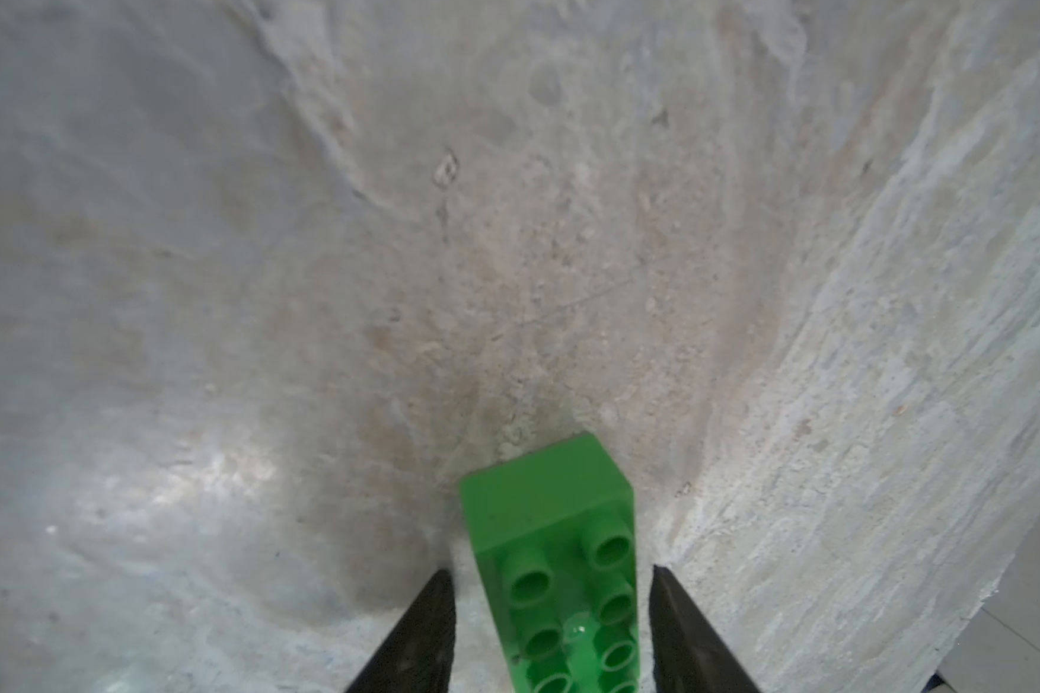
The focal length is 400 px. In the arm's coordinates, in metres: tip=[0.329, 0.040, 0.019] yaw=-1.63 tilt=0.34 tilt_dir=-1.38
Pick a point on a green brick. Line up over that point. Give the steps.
Green brick: pixel (548, 492)
Where the gripper would land: (548, 586)
Offset right in the image ≈ -0.002 m
Offset up in the image ≈ 0.030 m
Image right, in the arm's axes = (cos(yaw), sin(yaw)) = (cos(-1.63), sin(-1.63)) = (-0.059, -0.998)
Image up, in the arm's axes = (-sin(yaw), cos(yaw)) = (0.998, -0.059)
Move = offset right × image right + offset up × image up = -0.002 × (-0.059, -0.998) + 0.030 × (0.998, -0.059) = (0.030, 0.000) m
Target = tip + move = (0.329, 0.040) + (0.030, 0.000) = (0.359, 0.040) m
Length of the move = √(0.030² + 0.000²) = 0.030 m
Lined up before moving (within 0.02 m)? 0.030 ≥ 0.02, so no
